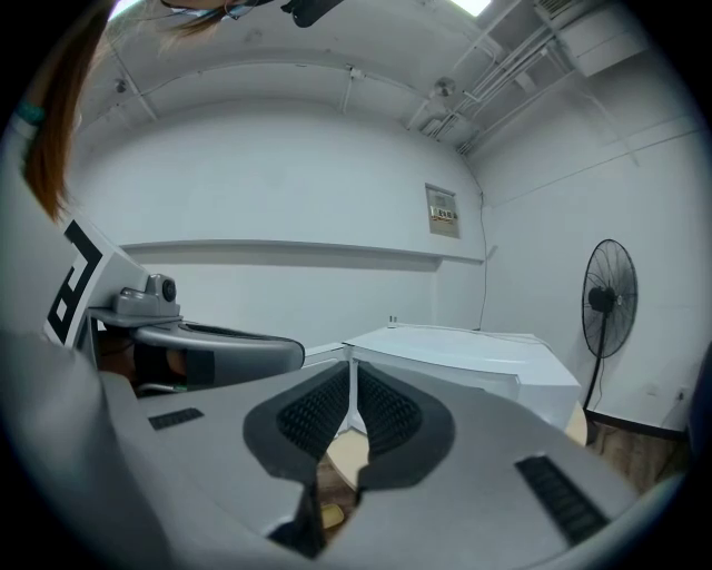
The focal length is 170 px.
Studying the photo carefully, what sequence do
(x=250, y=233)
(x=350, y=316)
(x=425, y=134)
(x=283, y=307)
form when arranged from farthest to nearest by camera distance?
(x=425, y=134) > (x=350, y=316) > (x=283, y=307) > (x=250, y=233)

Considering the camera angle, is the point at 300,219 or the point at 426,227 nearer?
the point at 300,219

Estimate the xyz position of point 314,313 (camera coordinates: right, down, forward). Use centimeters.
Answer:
(-32.8, 25.5, 126.9)

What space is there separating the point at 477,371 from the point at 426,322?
4.782 feet

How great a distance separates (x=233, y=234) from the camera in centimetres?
100.3

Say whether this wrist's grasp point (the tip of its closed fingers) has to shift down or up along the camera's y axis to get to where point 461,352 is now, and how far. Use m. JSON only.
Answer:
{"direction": "down", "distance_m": 0.087}

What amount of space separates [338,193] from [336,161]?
1.032 feet

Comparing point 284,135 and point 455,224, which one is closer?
point 284,135

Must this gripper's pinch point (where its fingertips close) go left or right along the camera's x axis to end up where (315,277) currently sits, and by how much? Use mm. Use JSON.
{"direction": "left", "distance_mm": 314}

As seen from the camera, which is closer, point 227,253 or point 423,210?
point 227,253

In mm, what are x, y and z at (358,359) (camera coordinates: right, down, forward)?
(5, 182, 369)

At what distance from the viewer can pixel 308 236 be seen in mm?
1158

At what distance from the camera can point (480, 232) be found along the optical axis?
1.642 meters

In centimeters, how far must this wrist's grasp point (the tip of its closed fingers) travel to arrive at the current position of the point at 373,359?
26.4

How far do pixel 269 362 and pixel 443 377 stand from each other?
0.282 metres

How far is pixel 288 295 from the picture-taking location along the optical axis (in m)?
1.222

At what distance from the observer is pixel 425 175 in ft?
4.909

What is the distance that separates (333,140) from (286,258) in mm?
1139

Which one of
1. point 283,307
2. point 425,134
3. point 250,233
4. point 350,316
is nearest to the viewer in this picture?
point 250,233

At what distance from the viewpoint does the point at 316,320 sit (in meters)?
1.271

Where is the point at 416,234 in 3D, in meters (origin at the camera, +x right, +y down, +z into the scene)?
(0.533, -0.410, 1.412)

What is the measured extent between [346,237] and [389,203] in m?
0.515

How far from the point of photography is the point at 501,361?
0.217 m

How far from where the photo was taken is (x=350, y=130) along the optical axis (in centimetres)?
130.0

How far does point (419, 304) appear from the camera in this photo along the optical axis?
1541mm

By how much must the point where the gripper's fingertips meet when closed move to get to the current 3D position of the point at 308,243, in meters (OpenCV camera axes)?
(-0.339, -0.324, 1.067)

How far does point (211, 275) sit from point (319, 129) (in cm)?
156.2
